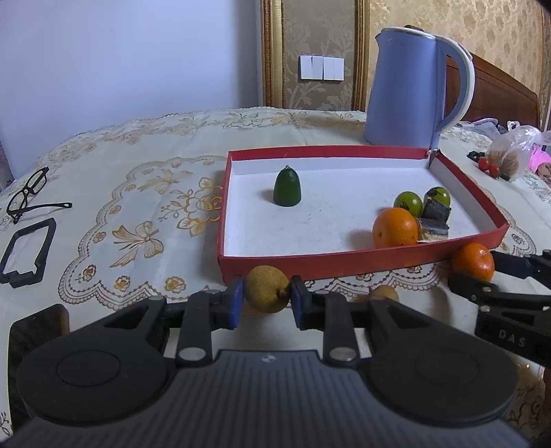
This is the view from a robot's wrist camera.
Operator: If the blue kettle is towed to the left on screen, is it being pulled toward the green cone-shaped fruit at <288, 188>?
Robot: yes
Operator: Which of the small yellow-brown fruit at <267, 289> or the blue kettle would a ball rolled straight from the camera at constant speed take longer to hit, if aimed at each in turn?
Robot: the blue kettle
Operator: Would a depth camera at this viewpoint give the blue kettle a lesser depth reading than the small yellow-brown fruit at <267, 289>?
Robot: no
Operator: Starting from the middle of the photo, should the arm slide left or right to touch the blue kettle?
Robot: right
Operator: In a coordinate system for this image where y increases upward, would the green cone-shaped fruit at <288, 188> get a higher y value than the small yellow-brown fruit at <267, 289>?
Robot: yes
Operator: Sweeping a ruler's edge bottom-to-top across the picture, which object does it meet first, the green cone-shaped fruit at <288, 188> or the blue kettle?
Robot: the green cone-shaped fruit
